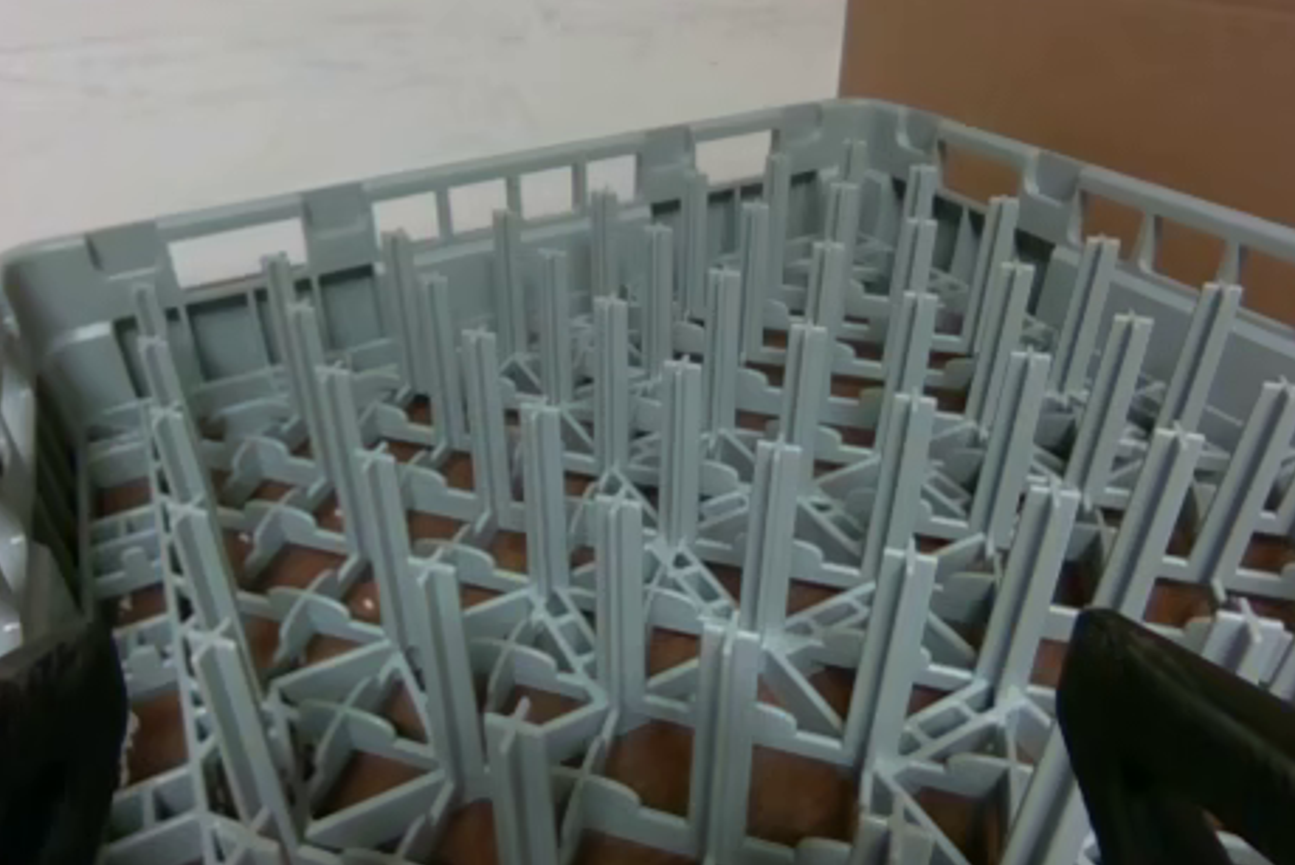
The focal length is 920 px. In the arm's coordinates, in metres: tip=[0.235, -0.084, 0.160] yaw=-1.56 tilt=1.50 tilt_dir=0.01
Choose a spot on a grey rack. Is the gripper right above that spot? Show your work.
Grey rack: at (682, 452)
Spot straight below the gripper: below the image
Error right in the image ≈ 0.024 m
Error up in the image ≈ 0.203 m
Image right, in the arm's axes = (cos(yaw), sin(yaw)) = (cos(-1.56), sin(-1.56)) = (0.011, -1.000)
Image up, in the arm's axes = (-sin(yaw), cos(yaw)) = (1.000, 0.011)
Move = error right × image right + error up × image up = 0.024 × (0.011, -1.000) + 0.203 × (1.000, 0.011) = (0.203, -0.022) m
Goal = tip + move = (0.235, -0.084) + (0.203, -0.022) = (0.438, -0.106) m
Length of the move = √(0.203² + (-0.022)²) = 0.204 m
Lined up (within 0.02 m)? 0.204 ≥ 0.02, so no
